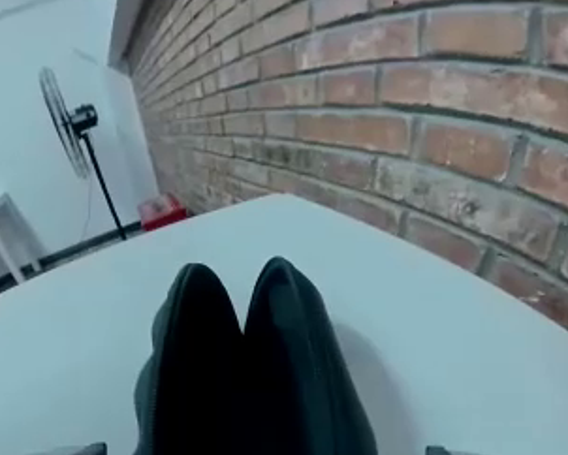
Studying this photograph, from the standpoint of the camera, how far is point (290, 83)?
0.509m

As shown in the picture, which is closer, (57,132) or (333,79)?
(333,79)

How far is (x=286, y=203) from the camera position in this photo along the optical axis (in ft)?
1.442

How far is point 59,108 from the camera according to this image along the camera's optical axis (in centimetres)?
174.9

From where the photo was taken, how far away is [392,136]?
1.191 ft

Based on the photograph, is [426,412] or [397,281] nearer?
[426,412]

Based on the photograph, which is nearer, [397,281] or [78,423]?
[78,423]

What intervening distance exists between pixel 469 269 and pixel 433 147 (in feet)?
0.473

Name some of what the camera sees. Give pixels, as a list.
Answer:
- case (252, 408)

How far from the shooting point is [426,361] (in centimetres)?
16.1

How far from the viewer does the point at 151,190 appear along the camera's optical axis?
236.6 cm

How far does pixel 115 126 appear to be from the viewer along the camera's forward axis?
6.862 feet

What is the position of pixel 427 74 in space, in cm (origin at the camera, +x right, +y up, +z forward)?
(15.5, 17.4, 29.9)

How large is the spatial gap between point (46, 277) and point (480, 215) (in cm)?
52.8

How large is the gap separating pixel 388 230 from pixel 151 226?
1020mm

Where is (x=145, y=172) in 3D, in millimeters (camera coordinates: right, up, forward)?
(-1139, 509, 2296)

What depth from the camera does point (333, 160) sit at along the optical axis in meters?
0.471

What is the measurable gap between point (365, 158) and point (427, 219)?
0.124 meters
